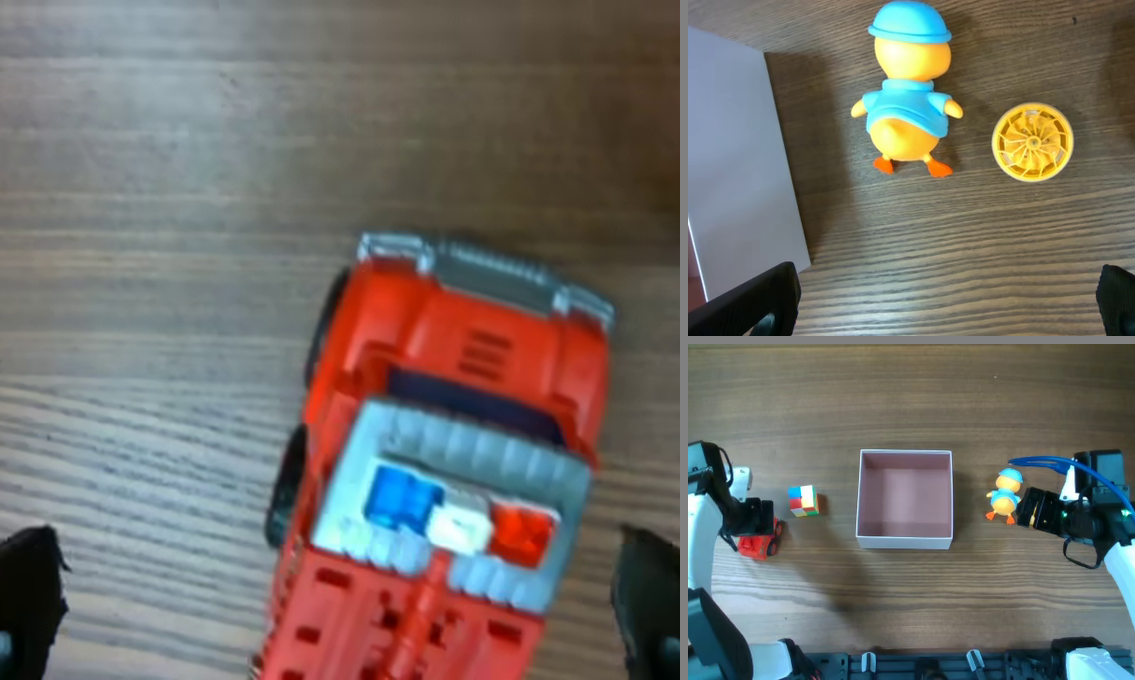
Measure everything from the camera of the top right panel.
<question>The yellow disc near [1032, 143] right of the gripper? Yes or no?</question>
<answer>Yes</answer>
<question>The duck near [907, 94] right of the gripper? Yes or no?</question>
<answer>No</answer>
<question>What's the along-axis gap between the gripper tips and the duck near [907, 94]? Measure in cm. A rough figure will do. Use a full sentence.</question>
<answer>The forward distance from the fingertips along the tool axis to the duck near [907, 94] is 13 centimeters.</answer>
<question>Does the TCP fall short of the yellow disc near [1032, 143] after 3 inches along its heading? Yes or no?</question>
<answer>Yes</answer>
